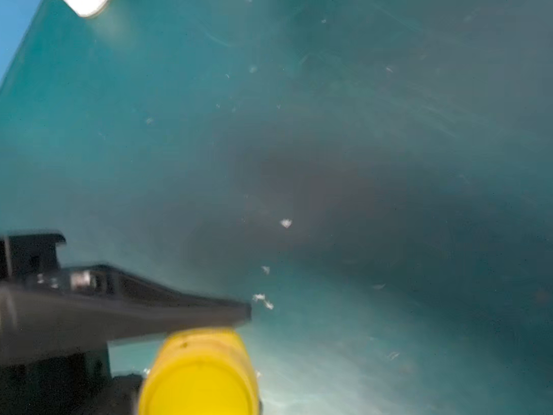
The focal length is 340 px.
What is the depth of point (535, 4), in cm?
23.9
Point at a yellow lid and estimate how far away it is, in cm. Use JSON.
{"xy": [198, 399], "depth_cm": 9.0}
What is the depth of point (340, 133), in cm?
27.5
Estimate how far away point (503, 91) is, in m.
0.24
